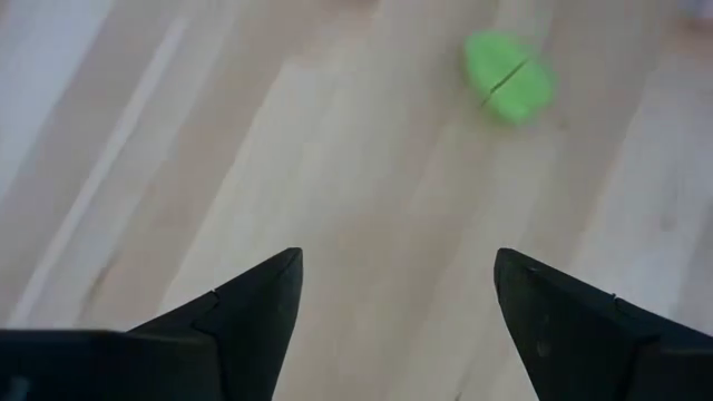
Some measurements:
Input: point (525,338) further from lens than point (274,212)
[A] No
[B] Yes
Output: A
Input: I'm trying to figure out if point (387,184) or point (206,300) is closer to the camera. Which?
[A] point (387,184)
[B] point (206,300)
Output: B
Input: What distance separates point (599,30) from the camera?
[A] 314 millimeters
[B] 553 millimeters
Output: A
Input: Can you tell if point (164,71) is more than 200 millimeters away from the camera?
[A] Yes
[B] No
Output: A
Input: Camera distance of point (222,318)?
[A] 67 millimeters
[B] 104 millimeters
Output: A
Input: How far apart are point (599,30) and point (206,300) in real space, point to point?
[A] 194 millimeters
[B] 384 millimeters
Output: B
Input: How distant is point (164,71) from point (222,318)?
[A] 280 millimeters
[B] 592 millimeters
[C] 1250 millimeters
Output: A
